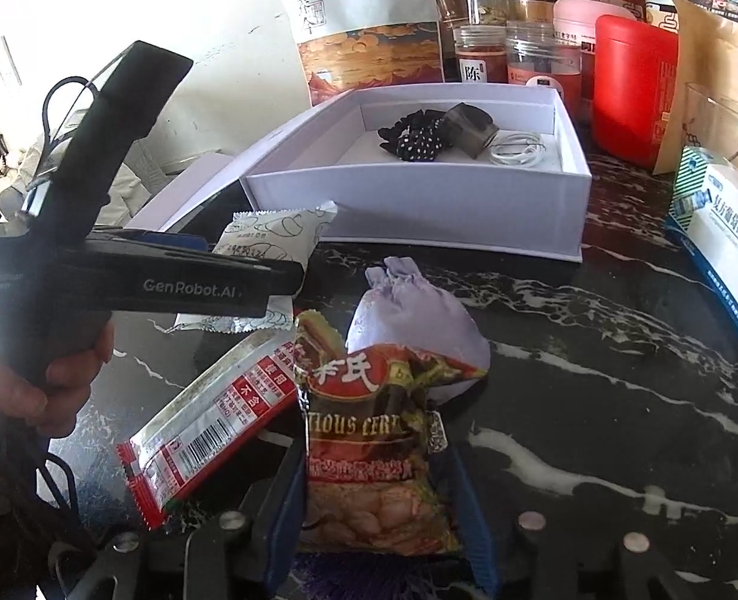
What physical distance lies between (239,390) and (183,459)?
0.05 m

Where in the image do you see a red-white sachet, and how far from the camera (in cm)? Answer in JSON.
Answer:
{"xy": [215, 424], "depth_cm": 16.3}

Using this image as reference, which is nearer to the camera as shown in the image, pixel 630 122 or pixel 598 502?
pixel 598 502

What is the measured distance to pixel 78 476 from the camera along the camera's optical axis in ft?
0.54

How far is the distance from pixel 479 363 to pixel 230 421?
0.395ft

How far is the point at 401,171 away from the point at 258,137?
0.73m

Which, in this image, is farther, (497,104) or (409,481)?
(497,104)

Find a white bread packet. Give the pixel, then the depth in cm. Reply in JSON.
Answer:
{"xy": [269, 226], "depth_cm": 21.8}

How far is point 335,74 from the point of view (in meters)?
0.39

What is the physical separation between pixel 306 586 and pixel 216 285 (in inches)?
4.97

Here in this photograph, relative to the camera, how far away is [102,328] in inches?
5.55

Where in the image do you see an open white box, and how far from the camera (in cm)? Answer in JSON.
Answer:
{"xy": [442, 208], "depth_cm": 21.5}

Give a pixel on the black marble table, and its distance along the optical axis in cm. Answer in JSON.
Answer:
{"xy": [621, 388], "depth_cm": 14.1}

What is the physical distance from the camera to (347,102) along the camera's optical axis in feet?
1.21

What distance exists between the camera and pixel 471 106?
0.970ft

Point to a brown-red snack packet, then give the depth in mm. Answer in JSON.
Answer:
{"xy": [377, 447], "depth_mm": 100}

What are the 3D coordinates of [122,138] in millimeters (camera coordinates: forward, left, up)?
(103, 89, 62)

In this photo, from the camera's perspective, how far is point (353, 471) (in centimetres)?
9.9

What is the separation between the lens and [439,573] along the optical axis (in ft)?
0.35

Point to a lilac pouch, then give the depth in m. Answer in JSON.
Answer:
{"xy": [412, 310], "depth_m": 0.158}

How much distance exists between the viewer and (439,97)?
1.177 feet

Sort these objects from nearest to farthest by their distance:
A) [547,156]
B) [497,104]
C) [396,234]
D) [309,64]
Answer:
[396,234], [547,156], [497,104], [309,64]

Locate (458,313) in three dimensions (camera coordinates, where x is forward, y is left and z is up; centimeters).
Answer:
(16.1, -4.0, -0.6)
